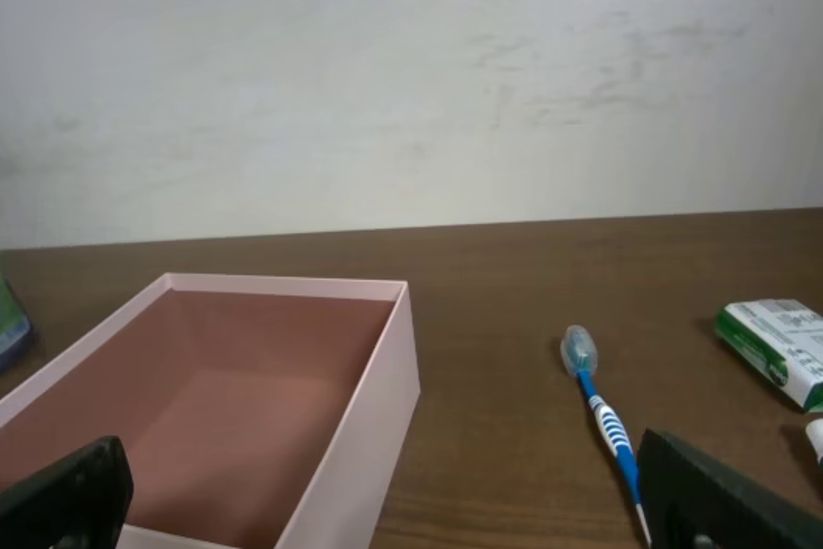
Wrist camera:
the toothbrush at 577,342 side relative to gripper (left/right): right
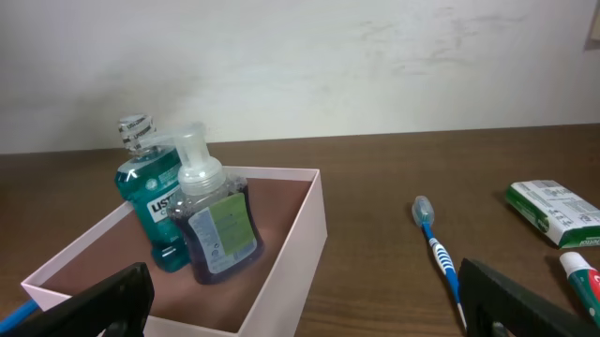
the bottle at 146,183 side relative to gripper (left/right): left
